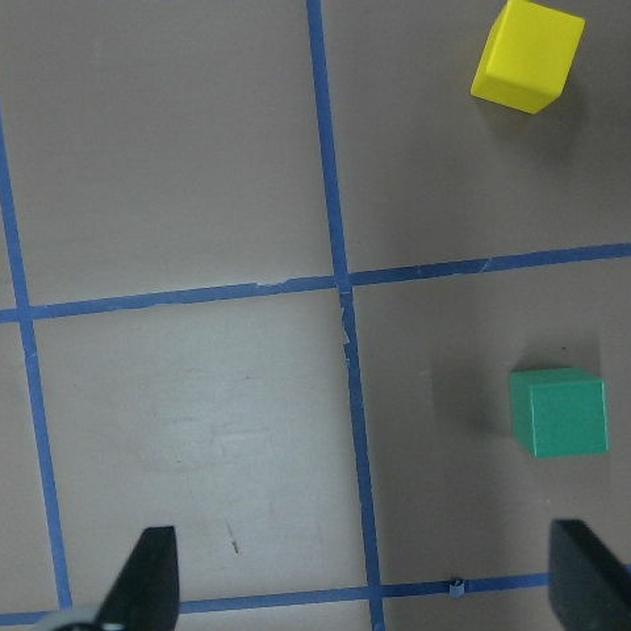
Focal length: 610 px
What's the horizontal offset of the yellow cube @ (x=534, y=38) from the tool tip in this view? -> Right: 12.4 cm
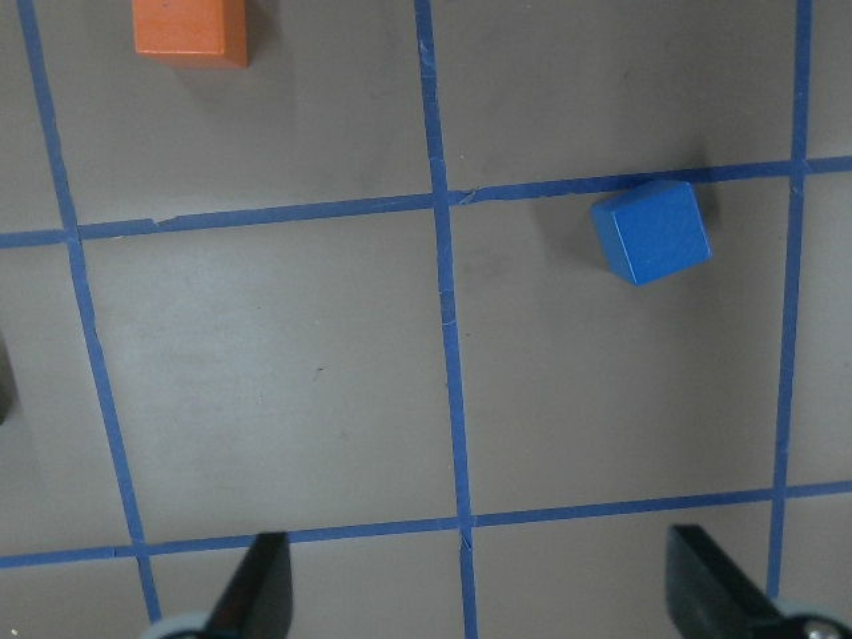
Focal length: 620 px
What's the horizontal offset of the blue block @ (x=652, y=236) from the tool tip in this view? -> Right: 12.0 cm
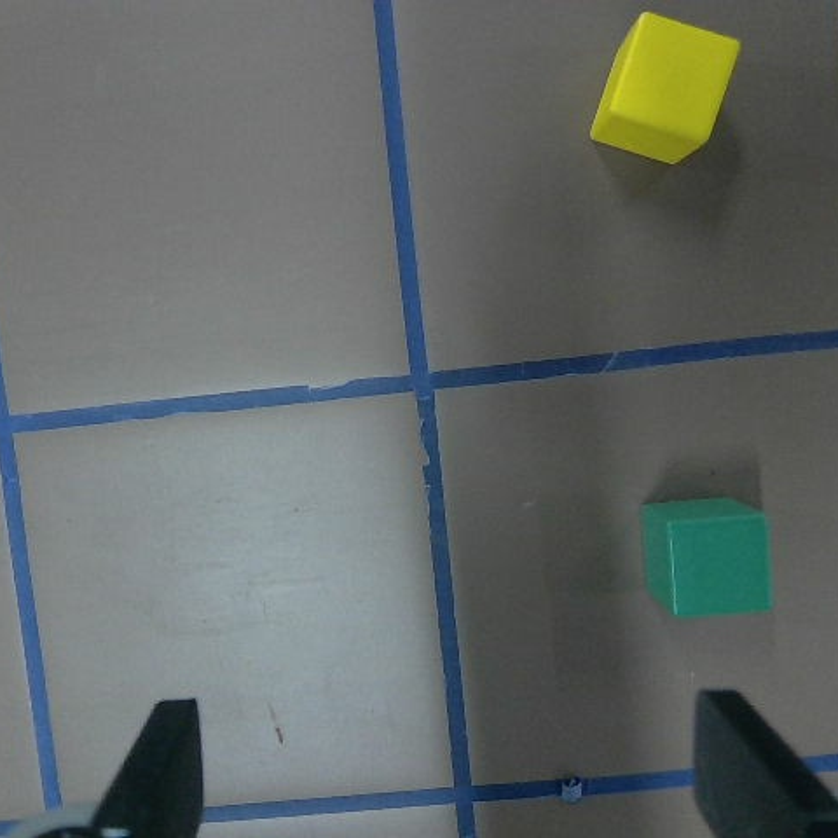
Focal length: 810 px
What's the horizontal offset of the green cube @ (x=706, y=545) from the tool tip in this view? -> Right: 14.8 cm
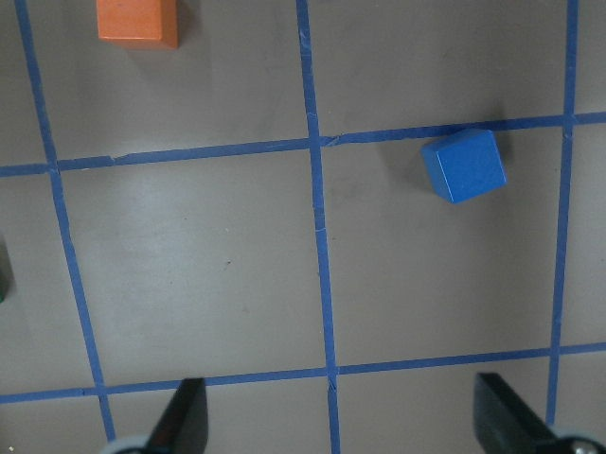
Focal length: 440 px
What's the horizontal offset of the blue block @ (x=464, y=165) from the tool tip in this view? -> Right: 12.0 cm
